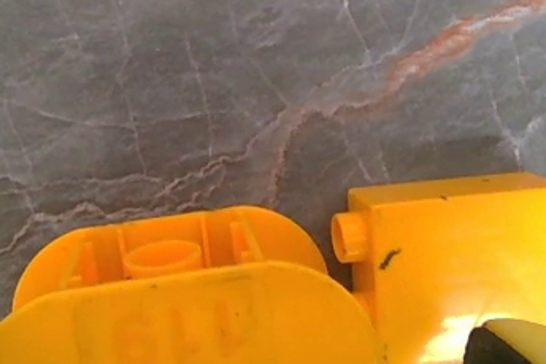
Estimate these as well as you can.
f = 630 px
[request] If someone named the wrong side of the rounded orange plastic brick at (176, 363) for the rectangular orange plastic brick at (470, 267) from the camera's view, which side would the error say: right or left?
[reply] left
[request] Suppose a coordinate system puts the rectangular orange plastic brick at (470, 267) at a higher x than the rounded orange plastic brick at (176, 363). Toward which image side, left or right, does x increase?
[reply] right
